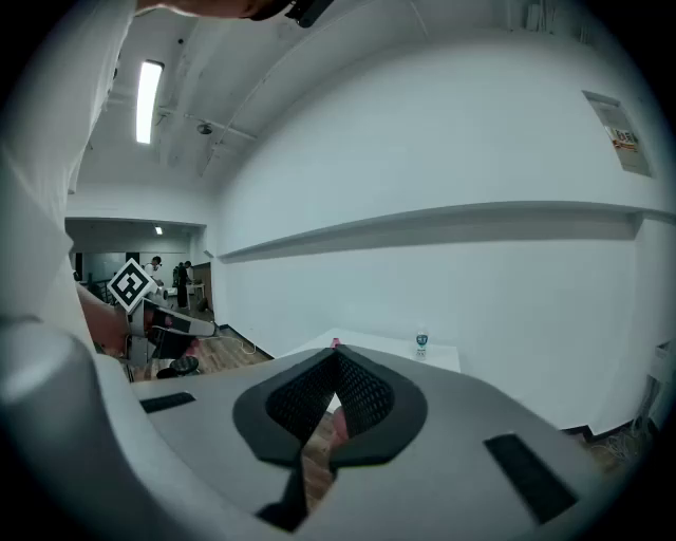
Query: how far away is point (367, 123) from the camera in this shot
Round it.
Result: roughly 85 cm
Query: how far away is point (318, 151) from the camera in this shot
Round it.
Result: roughly 112 cm
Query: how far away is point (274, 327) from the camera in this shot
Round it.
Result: roughly 179 cm
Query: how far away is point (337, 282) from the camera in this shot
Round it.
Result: roughly 121 cm
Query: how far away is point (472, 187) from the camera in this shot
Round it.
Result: roughly 55 cm
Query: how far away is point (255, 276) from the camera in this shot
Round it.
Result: roughly 206 cm
